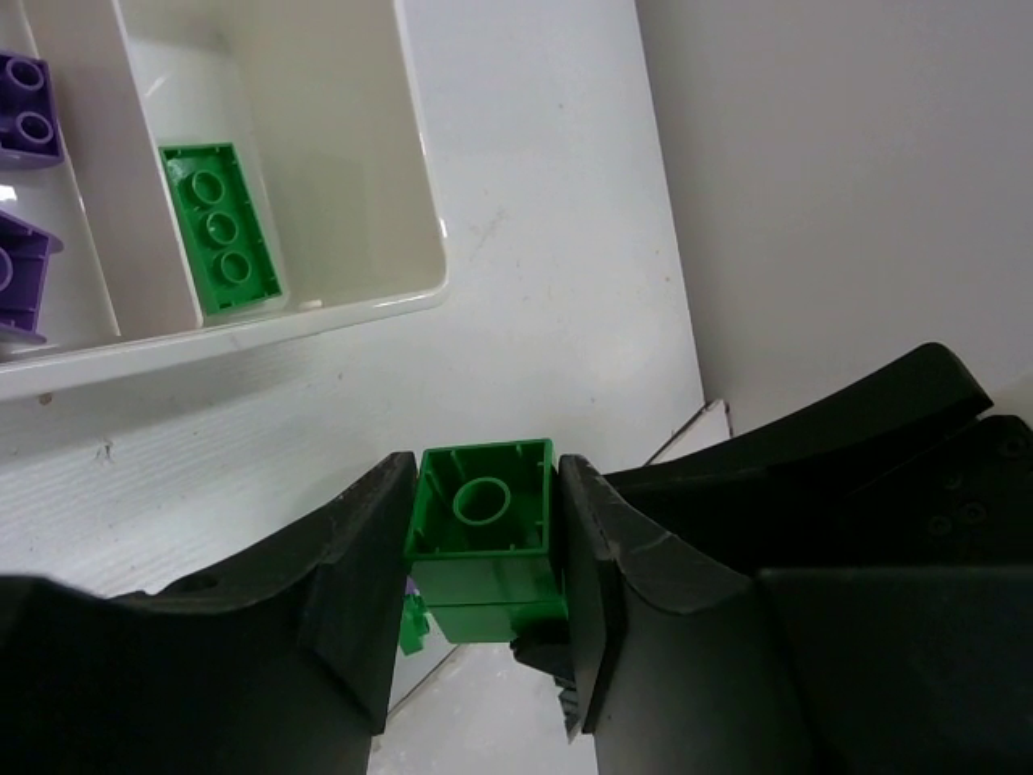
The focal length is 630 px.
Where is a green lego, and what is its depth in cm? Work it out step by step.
Location: (228, 254)
Endpoints: (193, 146), (243, 305)
Size in pixels = √((243 − 193)² + (305 − 146)²) = 167 px
True size ≈ 6.3 cm
Distance from the camera = focal length × true size / size in pixels = 630 × 6.3 / 167 = 23.8 cm
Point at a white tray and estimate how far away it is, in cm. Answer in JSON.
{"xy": [299, 81], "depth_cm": 25.3}
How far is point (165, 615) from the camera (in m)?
0.04
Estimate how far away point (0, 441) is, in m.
0.21
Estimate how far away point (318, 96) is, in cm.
25.0
